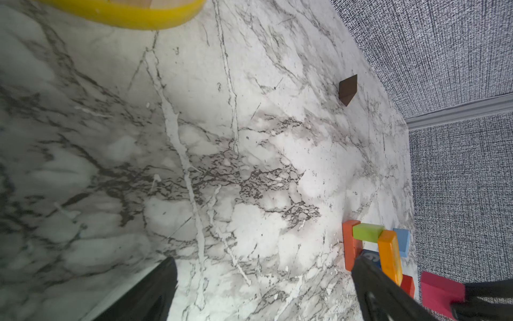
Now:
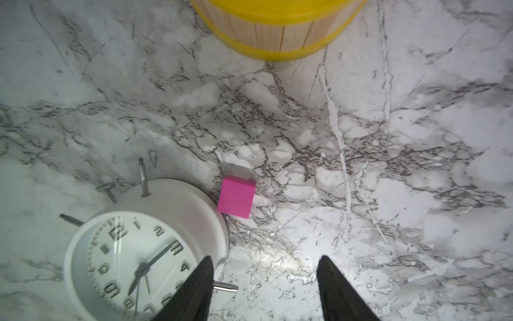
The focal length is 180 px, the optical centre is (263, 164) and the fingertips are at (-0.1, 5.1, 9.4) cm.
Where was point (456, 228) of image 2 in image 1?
[299, 243]
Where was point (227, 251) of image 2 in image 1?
out of view
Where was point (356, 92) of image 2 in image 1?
[200, 100]
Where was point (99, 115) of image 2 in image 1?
out of view
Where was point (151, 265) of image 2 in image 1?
out of view
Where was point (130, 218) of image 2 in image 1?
out of view
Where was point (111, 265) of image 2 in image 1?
out of view
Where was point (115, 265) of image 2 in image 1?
out of view
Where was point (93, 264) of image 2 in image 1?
out of view
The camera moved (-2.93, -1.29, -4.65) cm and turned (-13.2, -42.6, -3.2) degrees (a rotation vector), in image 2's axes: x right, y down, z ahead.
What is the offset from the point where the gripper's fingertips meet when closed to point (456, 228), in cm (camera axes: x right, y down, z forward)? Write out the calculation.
Match in image 1: (299, 243)
Lens distortion: small
With the camera's turn undone = (299, 243) rotated by (13.2, 42.6, 3.2) degrees = (485, 234)
Disparity in x = 485 - 456 = 29 px
Pixels from centre = 485 - 263 = 222 px
Depth = (focal length · move right - pixels from centre · move ahead) / disparity = (180 · (-2.93) - 222 · (-4.65)) / 29 = (-527.4 - (-1032.3)) / 29 = 504.9 / 29 = 17.4 cm
Right of the camera ≈ 18.7 cm
Down from the camera ≈ 5.7 cm
Offset = (right, down, depth) - fingertips = (18.7, 5.7, 17.4) - (-0.1, 5.1, 9.4) = (18.8, 0.6, 8.0) cm
Between the fingers? no
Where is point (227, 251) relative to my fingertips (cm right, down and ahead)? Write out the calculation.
Match in image 1: out of view, so can't triangulate
Estimated depth ≈ 17.2 cm
Right of the camera ≈ -3.5 cm
Down from the camera ≈ 7.7 cm
Offset = (right, down, depth) - fingertips = (-3.5, 7.7, 17.2) - (-0.1, 5.1, 9.4) = (-3.4, 2.6, 7.8) cm
Between the fingers? no
